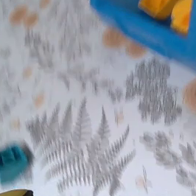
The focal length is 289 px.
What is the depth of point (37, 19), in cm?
45.6
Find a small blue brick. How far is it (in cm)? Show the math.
Location: (8, 162)
Endpoints: (3, 150), (16, 178)
Size in pixels = √((16 - 3)² + (178 - 150)²) = 31 px
Physical size ≈ 3.5 cm
Distance from the camera = focal length × physical size / size in pixels = 289 × 3.5 / 31 = 32.6 cm
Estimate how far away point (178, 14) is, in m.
0.297
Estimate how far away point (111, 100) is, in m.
0.326
